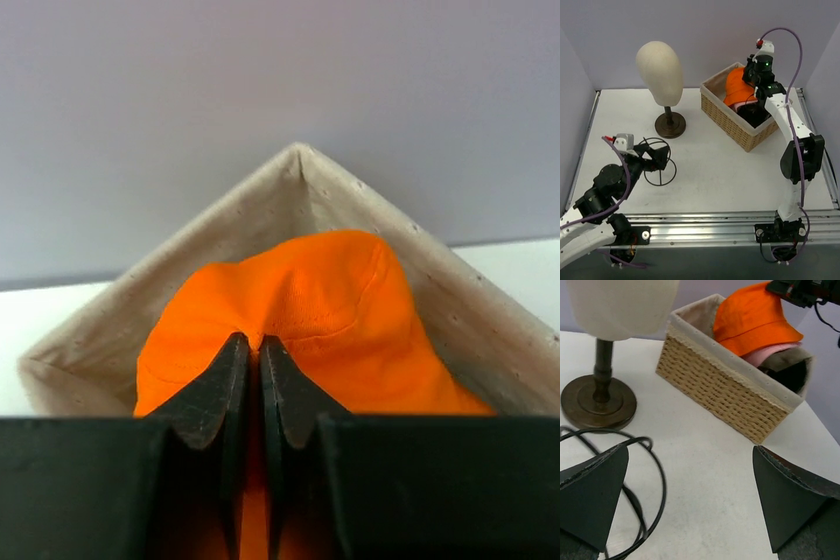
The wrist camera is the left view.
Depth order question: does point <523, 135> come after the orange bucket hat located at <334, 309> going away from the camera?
Yep.

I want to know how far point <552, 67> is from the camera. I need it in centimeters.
28.6

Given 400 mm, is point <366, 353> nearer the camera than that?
Yep.

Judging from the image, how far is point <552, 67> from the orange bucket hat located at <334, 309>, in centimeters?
22.3

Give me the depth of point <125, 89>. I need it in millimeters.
293

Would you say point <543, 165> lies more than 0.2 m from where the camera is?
Yep.

